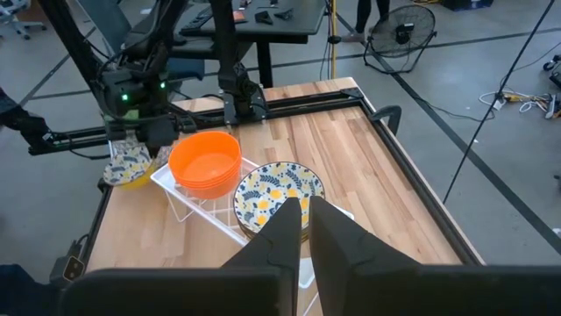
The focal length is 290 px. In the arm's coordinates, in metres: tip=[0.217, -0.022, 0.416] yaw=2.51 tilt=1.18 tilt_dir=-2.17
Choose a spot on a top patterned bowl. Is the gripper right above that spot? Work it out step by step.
Top patterned bowl: pixel (279, 181)
Going straight down, the gripper lands: below the picture
Error right in the picture ≈ -0.026 m
Error up in the picture ≈ 0.227 m
Picture right, in the arm's axes = (cos(yaw), sin(yaw)) = (cos(2.51), sin(2.51)) = (-0.807, 0.590)
Picture up, in the arm's axes = (-sin(yaw), cos(yaw)) = (-0.590, -0.807)
Move = error right × picture right + error up × picture up = -0.026 × (-0.807, 0.590) + 0.227 × (-0.590, -0.807) = (-0.113, -0.199) m
New position = tip + move = (0.217, -0.022) + (-0.113, -0.199) = (0.104, -0.221) m
Distance to move = √((-0.113)² + (-0.199)²) = 0.229 m
Lined up (within 0.02 m)? 0.229 ≥ 0.02, so no
